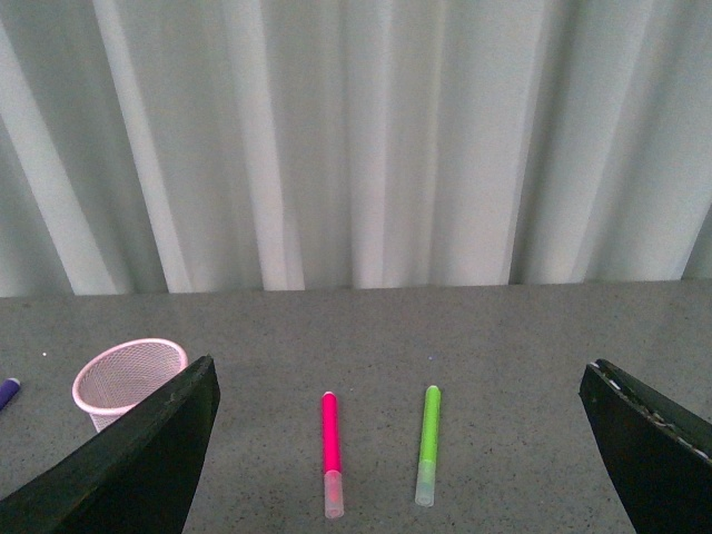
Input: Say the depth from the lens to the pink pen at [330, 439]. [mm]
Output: 421mm
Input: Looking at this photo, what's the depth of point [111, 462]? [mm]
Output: 67mm
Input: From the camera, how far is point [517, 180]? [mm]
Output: 594mm
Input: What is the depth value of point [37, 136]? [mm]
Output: 543mm
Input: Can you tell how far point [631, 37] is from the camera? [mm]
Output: 501mm
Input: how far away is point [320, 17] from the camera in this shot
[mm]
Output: 521mm
